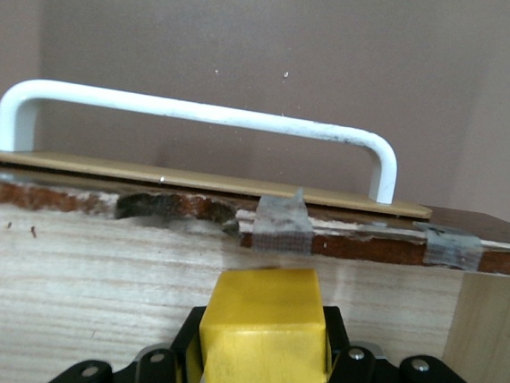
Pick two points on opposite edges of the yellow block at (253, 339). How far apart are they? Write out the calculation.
Real size: about 4.8 cm
Opposite edges: (200, 339), (326, 339)
Apparent size = 326 - 200 = 126 px
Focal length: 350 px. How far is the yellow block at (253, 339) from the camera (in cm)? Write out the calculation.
Distance from the camera = focal length * real size / apparent size = 350 * 4.8 / 126 = 13.3 cm
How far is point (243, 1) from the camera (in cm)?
26.3
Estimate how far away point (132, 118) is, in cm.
27.6
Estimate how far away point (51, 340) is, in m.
0.185
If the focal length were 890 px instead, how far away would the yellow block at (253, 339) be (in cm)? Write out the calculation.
Distance from the camera = focal length * real size / apparent size = 890 * 4.8 / 126 = 33.9 cm
